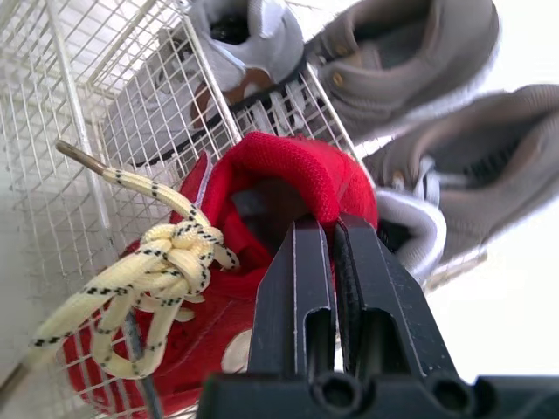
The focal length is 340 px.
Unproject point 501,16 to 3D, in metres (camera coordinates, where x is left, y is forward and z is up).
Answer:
(-0.143, 0.210, 0.120)

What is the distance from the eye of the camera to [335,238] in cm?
8.5

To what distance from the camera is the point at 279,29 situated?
21.6 cm

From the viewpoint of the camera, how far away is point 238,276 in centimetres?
11.0

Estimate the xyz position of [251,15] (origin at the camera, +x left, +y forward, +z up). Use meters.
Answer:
(0.014, 0.193, 0.109)

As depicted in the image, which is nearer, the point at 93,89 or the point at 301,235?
the point at 301,235

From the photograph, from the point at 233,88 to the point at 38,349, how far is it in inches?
8.03

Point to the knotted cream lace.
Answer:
(165, 253)

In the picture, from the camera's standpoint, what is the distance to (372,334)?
63mm

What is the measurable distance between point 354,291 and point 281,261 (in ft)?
0.054

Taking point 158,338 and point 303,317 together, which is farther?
point 158,338

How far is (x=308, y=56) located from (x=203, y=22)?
0.255ft

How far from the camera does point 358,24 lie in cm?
22.8

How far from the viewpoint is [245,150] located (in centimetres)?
10.3

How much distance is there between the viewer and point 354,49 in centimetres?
22.0

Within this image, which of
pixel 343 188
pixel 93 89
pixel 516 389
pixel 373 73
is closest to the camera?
pixel 516 389

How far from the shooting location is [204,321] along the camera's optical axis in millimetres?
120

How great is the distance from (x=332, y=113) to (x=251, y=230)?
5.72 inches
